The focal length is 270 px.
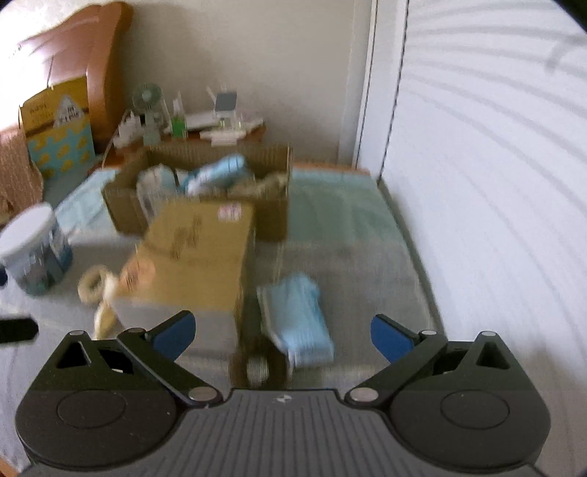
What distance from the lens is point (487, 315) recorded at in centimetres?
16.6

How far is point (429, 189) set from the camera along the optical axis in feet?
0.943

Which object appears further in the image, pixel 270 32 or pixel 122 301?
pixel 270 32

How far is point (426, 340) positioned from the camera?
0.264 feet

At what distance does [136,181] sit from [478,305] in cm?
42.9

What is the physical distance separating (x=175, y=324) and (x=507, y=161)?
0.780ft

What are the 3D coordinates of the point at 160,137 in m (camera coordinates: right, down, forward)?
(-0.392, -0.359, 0.748)

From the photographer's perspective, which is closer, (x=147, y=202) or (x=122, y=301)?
(x=122, y=301)

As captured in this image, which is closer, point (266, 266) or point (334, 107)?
point (266, 266)

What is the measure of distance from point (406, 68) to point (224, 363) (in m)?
0.469

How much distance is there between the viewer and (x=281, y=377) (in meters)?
0.178

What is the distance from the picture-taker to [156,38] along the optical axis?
68.9cm

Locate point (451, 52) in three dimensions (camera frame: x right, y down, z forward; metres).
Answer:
(0.183, -0.218, 0.196)

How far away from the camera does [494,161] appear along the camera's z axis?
162 mm

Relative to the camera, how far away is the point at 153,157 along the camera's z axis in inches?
14.49

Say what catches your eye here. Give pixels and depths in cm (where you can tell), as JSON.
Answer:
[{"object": "light blue folded cloth", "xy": [299, 319], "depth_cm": 18.8}, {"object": "brown ring", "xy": [258, 367]}]

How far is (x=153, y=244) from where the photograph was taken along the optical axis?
8.12 inches

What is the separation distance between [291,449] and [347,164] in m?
1.030
